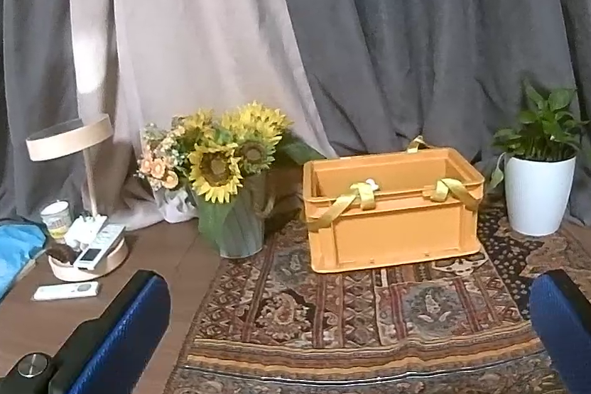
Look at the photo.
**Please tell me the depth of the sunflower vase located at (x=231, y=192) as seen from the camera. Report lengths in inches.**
25.5 in

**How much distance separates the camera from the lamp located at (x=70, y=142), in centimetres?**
63.0 cm

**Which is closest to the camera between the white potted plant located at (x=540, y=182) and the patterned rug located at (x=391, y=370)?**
the patterned rug

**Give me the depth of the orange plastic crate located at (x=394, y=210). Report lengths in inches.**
26.8 in

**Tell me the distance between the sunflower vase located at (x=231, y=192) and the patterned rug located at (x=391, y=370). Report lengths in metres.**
0.350 m

